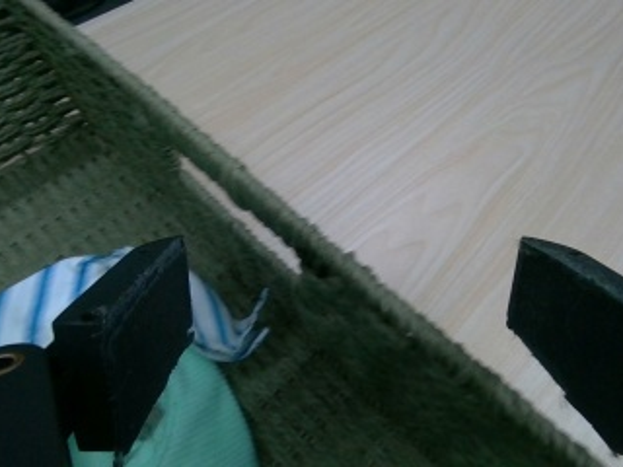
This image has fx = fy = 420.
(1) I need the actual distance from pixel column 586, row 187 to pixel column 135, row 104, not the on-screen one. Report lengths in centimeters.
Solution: About 28.7 cm, straight-line.
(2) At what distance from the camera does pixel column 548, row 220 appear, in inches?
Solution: It's 10.7 in away.
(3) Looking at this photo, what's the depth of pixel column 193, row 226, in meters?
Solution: Depth: 0.245 m.
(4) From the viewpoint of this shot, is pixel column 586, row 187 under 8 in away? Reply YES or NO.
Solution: NO
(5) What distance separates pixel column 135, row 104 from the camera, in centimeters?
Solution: I'd say 16.4 cm.
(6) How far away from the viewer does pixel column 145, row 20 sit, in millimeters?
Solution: I'd say 391 mm.
